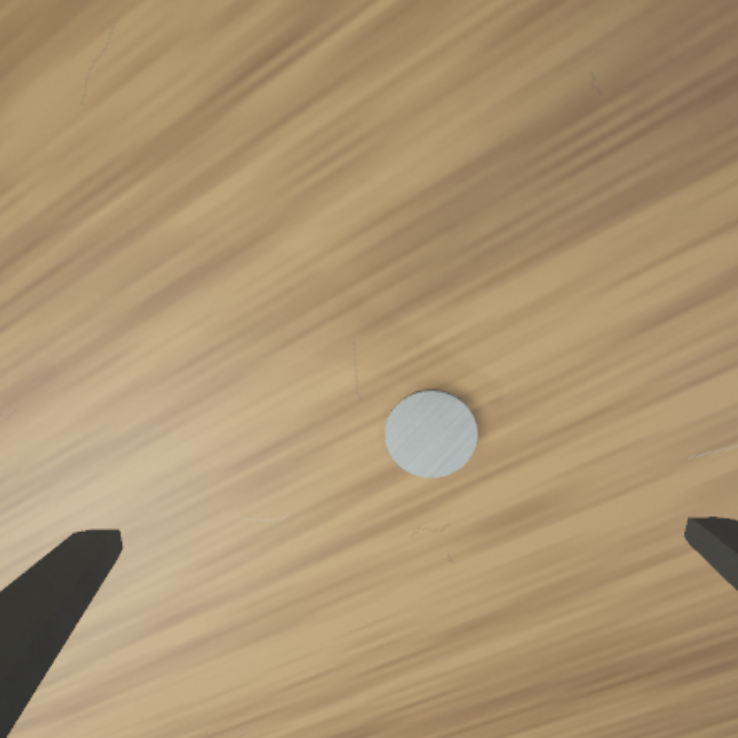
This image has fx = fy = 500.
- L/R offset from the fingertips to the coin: 12 millimeters to the right
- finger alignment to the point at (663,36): 54 millimeters to the right and 84 millimeters up
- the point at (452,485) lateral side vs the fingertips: right
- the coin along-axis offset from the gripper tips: 42 millimeters
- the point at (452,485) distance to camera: 128 millimeters
